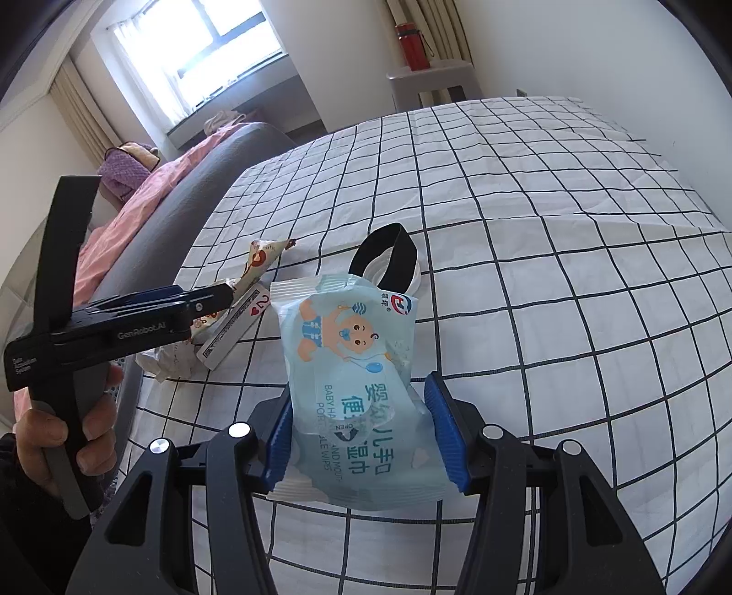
### I'd like to know which is nearer the camera: point (402, 143) or point (250, 177). Answer in JSON.
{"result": "point (402, 143)"}

### How far away does point (353, 448) sit from the point where this was shot in centimeters? Answer in JSON.
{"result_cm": 8.9}

### Measure point (353, 448) to point (238, 316), straight line. (Unit: centimeters) Answer in JSON.
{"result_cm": 17.2}

### Tell me if point (238, 316) is beyond 38 cm from the camera. Answer in JSON.
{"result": false}

